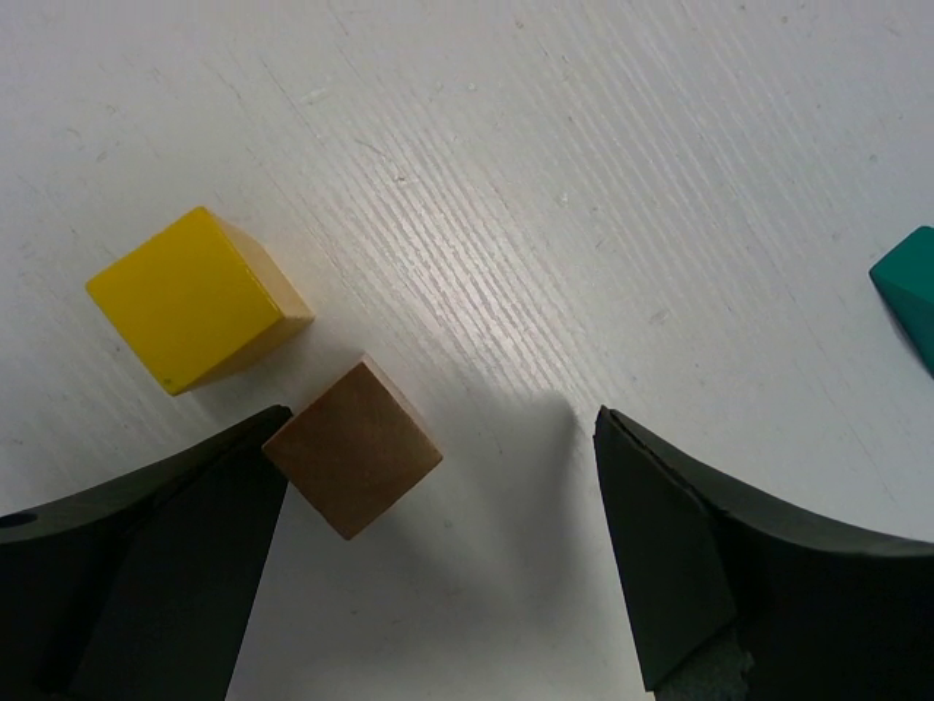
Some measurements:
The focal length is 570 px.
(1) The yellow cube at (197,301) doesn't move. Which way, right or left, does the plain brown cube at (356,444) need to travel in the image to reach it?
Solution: left
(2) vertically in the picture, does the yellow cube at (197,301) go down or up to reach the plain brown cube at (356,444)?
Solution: down
